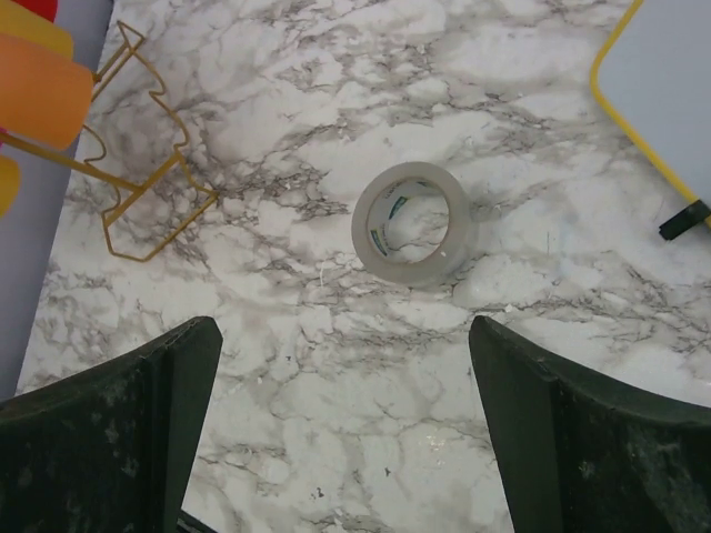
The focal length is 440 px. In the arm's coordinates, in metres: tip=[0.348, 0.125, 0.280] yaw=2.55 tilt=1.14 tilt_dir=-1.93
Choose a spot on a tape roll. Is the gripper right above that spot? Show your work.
Tape roll: pixel (403, 182)
Spot straight below the gripper: (491, 349)
Offset right in the picture ~ -0.058 m
Offset up in the picture ~ 0.151 m
Picture right, in the arm's axes = (cos(yaw), sin(yaw)) = (cos(2.55), sin(2.55)) = (-0.830, 0.558)
Picture up, in the arm's axes = (-sin(yaw), cos(yaw)) = (-0.558, -0.830)
Move = offset right * picture right + offset up * picture up = -0.058 * (-0.830, 0.558) + 0.151 * (-0.558, -0.830) = (-0.036, -0.158) m
New position = tip + move = (0.348, 0.125) + (-0.036, -0.158) = (0.312, -0.033) m
Distance to move = sqrt((-0.036)**2 + (-0.158)**2) = 0.162 m
Lined up (within 0.02 m)? 0.162 >= 0.02, so no
